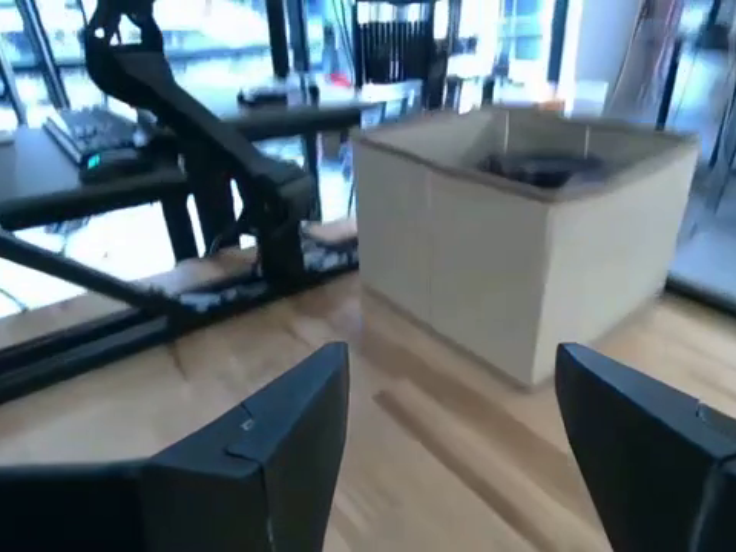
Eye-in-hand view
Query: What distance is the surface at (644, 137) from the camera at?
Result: 56.1 centimetres
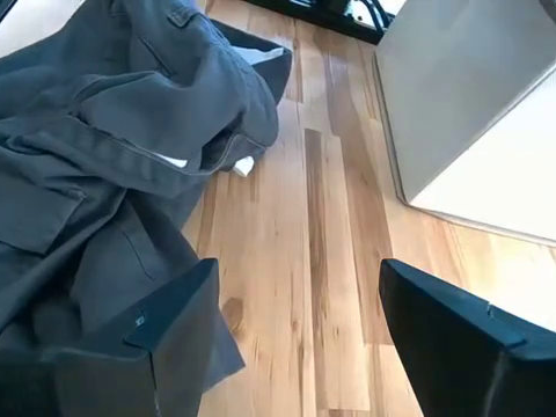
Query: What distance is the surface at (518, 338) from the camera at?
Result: 6.3 centimetres
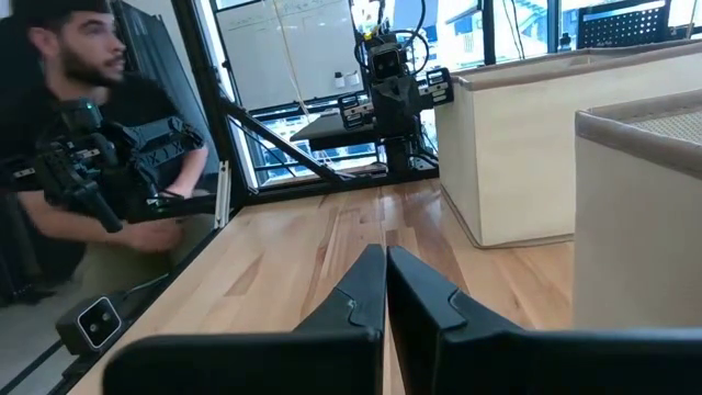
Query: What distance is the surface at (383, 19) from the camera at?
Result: 59.2 centimetres
